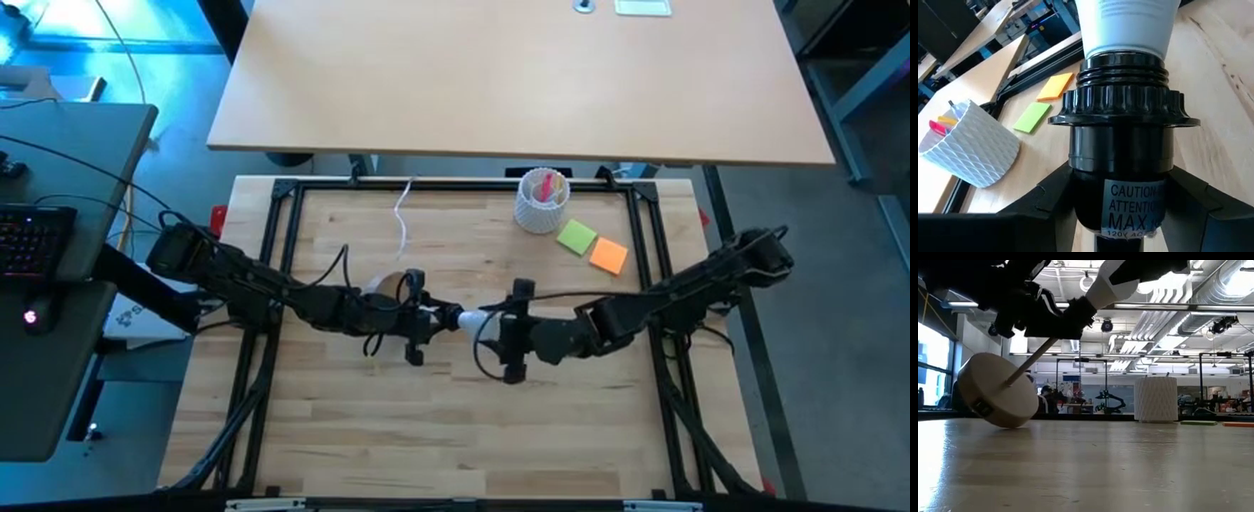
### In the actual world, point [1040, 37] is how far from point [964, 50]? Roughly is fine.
0.74 metres.

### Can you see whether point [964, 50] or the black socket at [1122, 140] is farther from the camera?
Point [964, 50].

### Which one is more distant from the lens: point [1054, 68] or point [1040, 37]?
Point [1040, 37].

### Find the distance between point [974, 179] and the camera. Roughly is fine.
0.40 metres.

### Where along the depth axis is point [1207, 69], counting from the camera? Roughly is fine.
0.31 metres.

